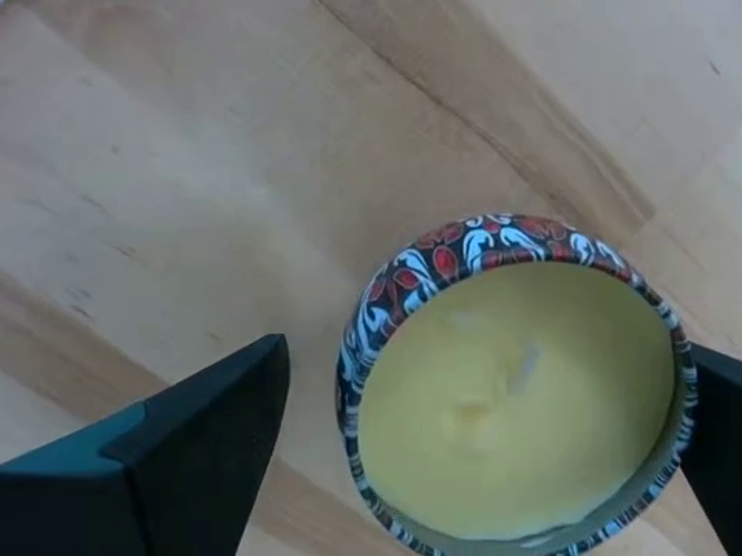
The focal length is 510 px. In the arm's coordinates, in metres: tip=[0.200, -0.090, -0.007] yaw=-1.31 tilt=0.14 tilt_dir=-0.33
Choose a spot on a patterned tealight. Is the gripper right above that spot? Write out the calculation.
Patterned tealight: at (513, 386)
Going straight down, the gripper lands at: (478, 363)
Gap right in the image ≈ 0.004 m
Gap up in the image ≈ 0.001 m
Image right, in the arm's axes = (cos(yaw), sin(yaw)) = (cos(-1.31), sin(-1.31)) = (0.258, -0.966)
Image up, in the arm's axes = (-sin(yaw), cos(yaw)) = (0.966, 0.258)
Move = gap right · image right + gap up · image up = 0.004 · (0.258, -0.966) + 0.001 · (0.966, 0.258) = (0.002, -0.004) m
Target = tip + move = (0.200, -0.090) + (0.002, -0.004) = (0.202, -0.094) m
Length of the move = √(0.002² + (-0.004)²) = 0.004 m
Lined up (within 0.02 m)? 0.004 < 0.02, so yes
